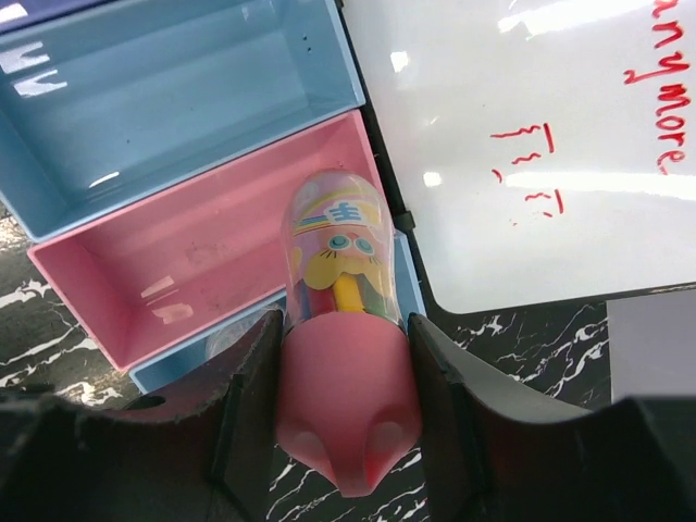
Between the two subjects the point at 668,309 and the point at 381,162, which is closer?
the point at 381,162

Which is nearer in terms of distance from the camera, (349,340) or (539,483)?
(539,483)

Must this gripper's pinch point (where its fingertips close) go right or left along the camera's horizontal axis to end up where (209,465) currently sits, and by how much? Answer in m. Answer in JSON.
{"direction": "left", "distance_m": 0.021}

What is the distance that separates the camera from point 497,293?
1.069 feet

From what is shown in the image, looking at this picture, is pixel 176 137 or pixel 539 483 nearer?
pixel 539 483

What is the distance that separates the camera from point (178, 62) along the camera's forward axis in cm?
24.2

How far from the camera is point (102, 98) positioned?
232mm

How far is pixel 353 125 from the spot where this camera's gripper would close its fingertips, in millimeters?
119

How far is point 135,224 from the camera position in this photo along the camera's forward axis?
0.848 ft

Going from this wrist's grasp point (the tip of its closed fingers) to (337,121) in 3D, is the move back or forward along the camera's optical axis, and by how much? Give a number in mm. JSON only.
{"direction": "forward", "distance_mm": 89}

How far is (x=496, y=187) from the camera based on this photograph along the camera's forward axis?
0.284 m

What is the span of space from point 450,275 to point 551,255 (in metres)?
0.073

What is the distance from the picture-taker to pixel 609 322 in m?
0.502

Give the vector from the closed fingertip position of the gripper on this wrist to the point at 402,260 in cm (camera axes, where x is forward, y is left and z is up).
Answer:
(11.3, -3.3, 2.3)

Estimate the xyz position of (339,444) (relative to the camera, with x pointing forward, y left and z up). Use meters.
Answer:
(0.103, 0.003, -0.043)

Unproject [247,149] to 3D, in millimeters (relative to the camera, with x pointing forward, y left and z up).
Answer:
(208, 51, 57)

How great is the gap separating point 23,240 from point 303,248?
190 millimetres

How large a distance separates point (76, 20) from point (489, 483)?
0.693 ft

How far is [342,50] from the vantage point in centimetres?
20.6

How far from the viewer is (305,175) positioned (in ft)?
0.962

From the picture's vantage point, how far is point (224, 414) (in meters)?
0.076

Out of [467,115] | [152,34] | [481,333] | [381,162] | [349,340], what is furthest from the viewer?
[481,333]

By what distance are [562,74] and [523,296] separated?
0.156 metres

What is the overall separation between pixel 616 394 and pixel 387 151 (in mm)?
484

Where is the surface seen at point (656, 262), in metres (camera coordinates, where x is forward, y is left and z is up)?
(0.285, -0.206, 0.002)

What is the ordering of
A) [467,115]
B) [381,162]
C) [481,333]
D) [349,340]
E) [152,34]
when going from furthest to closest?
[481,333]
[381,162]
[467,115]
[152,34]
[349,340]
